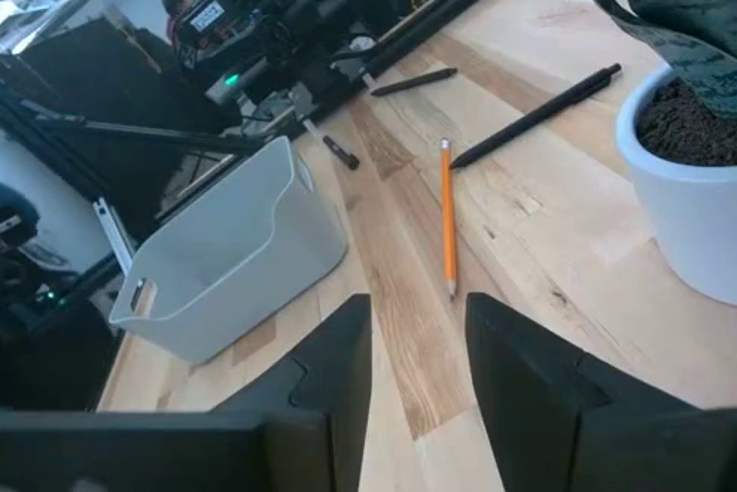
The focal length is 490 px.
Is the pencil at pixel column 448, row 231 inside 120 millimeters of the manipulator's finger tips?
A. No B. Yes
A
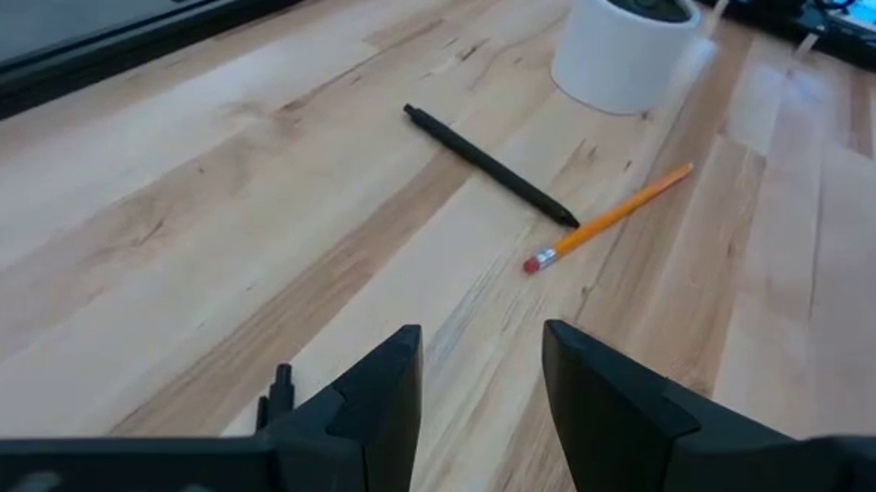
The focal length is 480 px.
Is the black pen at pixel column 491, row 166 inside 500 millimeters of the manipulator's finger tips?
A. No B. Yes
B
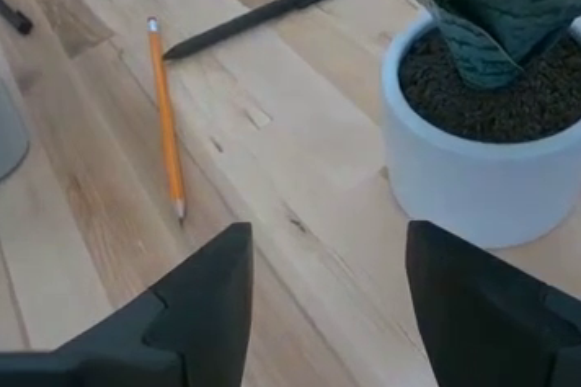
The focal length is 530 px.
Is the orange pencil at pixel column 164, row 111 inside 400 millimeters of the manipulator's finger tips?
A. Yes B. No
A
